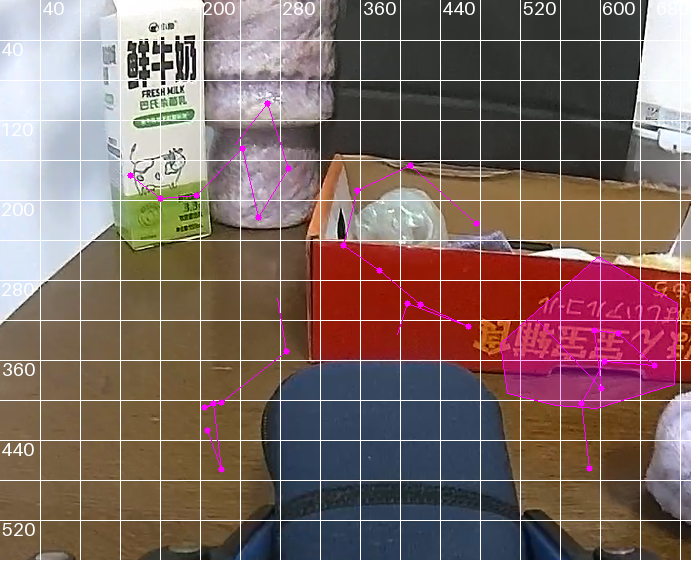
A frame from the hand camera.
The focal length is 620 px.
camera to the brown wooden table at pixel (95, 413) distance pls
281 mm

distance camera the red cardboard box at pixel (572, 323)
305 mm

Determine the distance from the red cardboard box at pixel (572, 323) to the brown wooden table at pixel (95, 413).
248 mm

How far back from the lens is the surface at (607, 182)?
494 mm

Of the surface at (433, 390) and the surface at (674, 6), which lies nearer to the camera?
the surface at (433, 390)

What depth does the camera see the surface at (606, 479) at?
241 mm

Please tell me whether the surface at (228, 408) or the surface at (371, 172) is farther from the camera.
the surface at (371, 172)

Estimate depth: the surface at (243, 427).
273 mm

